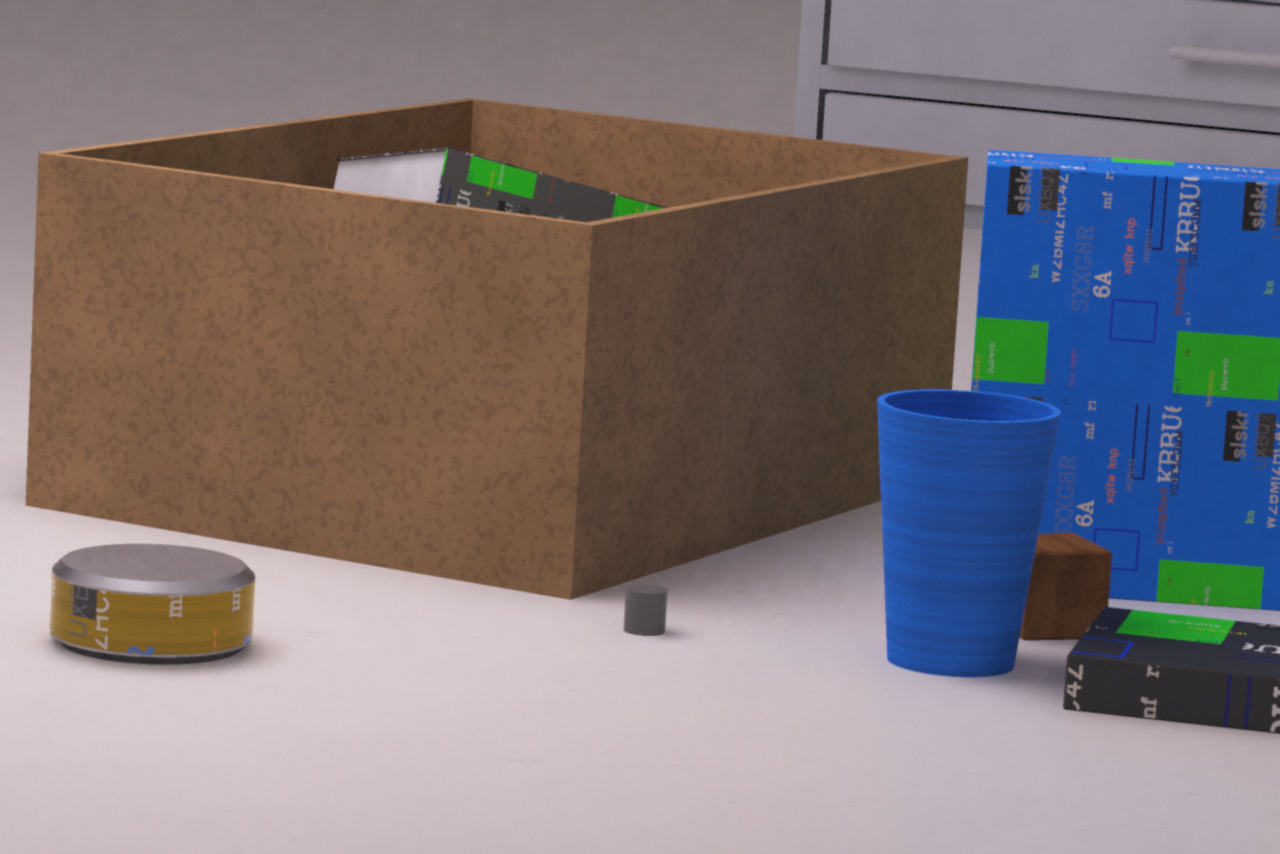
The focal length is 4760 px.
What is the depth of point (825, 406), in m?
2.348
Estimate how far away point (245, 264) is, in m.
2.202
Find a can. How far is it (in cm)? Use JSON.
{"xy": [152, 603], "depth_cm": 195.9}
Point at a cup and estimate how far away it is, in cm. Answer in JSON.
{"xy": [960, 524], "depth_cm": 201.4}
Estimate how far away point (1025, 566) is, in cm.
203.5
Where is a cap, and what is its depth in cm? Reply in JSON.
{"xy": [645, 610], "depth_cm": 207.4}
